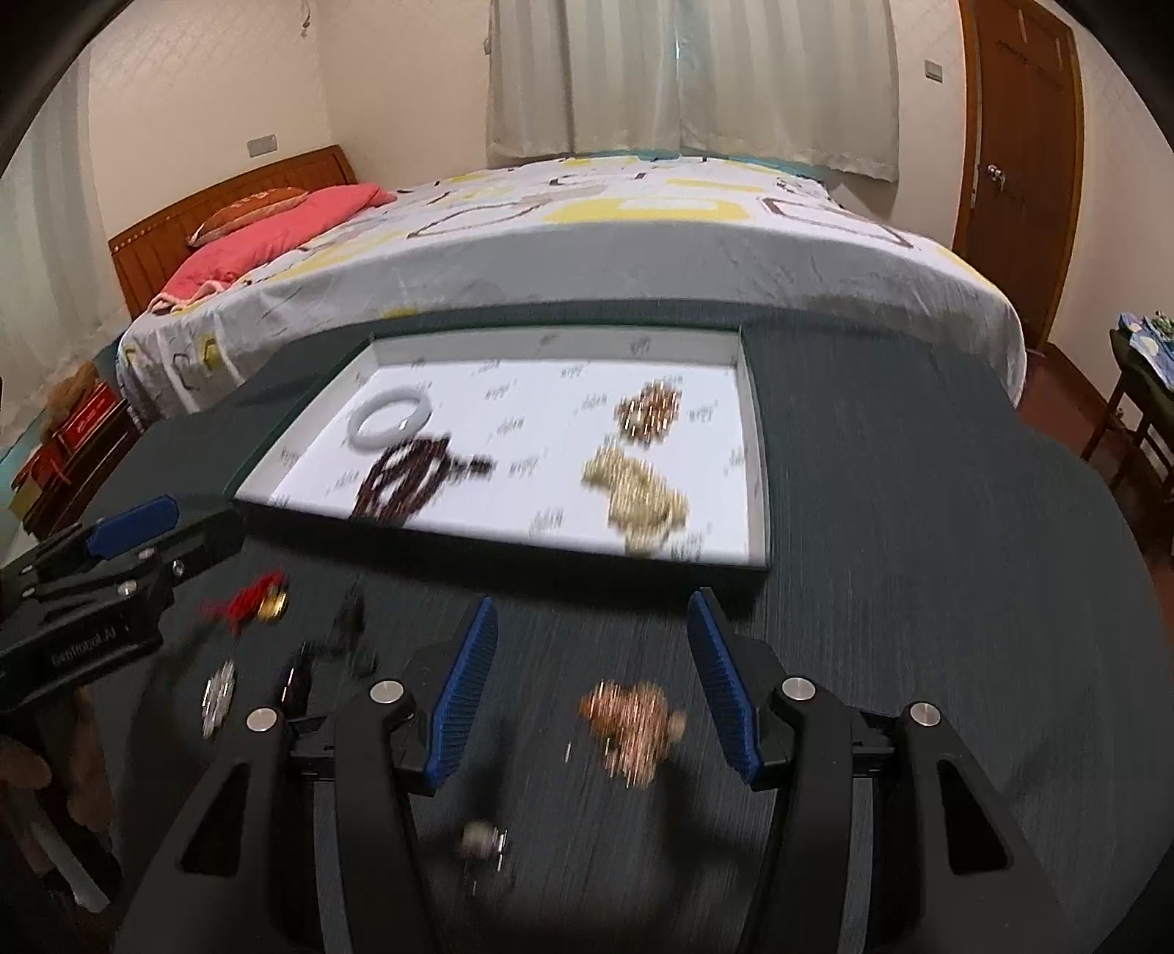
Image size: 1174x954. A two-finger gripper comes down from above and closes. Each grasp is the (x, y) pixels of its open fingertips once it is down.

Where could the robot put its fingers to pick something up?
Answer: [[225, 619], [296, 577]]

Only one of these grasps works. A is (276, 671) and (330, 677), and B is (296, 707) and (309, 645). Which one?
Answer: A

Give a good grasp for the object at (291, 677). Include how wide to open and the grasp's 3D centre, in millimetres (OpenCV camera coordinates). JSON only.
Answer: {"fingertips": [[280, 671], [329, 680]], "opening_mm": 34, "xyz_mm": [-141, 89, 172]}

